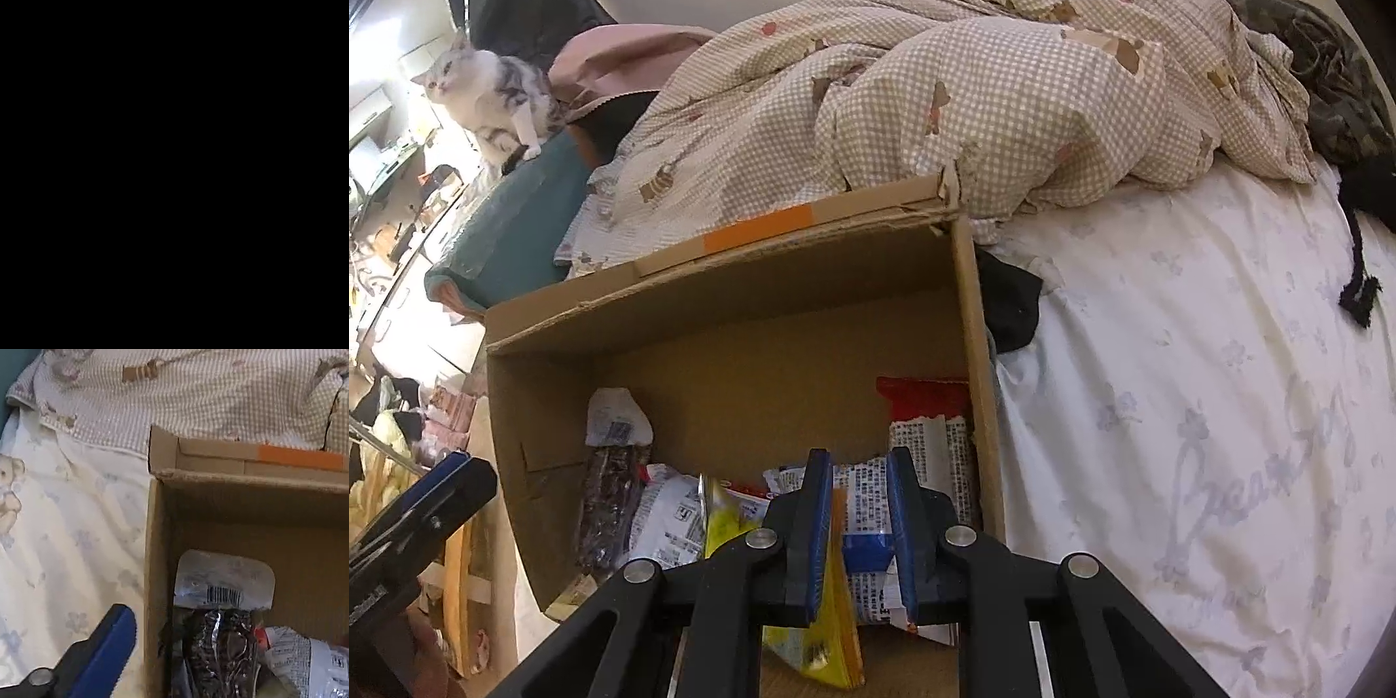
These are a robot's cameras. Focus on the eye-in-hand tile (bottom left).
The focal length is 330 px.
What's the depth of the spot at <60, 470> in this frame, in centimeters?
40.8 centimeters

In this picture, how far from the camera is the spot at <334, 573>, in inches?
9.4 inches

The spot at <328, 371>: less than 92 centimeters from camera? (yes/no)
Yes

